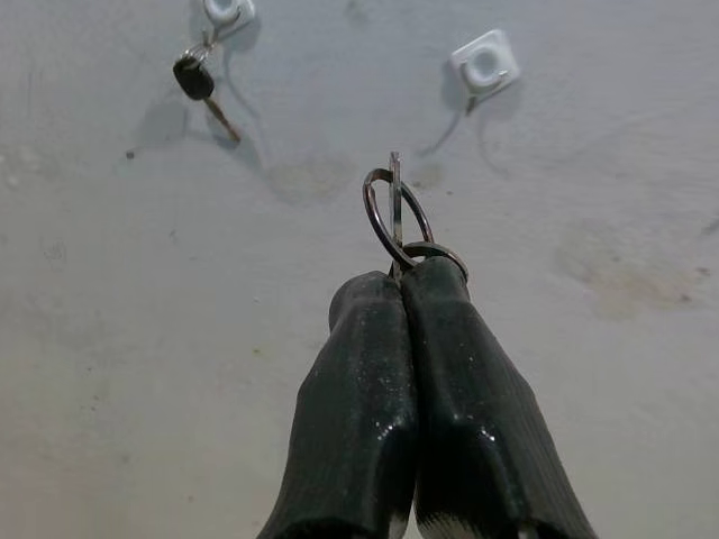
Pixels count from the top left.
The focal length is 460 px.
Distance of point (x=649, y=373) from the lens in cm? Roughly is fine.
39
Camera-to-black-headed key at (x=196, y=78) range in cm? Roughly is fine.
37
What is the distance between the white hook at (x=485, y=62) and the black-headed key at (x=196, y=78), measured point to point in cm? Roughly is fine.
24
